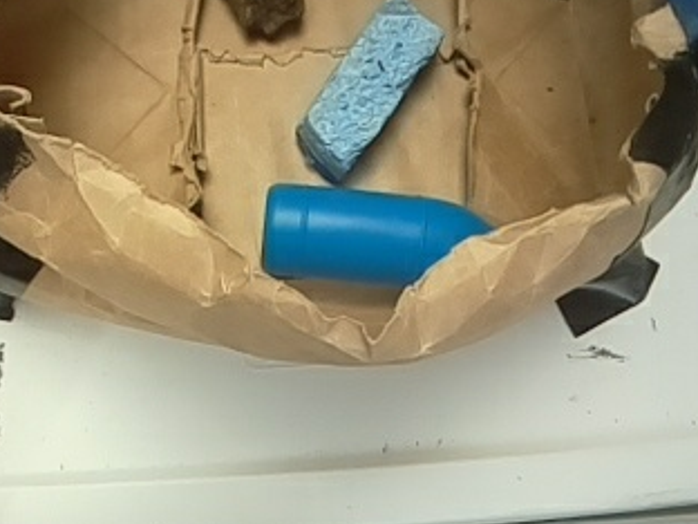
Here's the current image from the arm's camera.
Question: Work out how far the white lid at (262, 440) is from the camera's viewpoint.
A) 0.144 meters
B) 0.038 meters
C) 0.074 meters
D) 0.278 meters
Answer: D

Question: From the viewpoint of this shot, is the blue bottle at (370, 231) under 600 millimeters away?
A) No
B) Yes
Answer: B

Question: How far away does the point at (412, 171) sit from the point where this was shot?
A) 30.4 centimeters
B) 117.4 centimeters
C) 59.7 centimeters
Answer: A

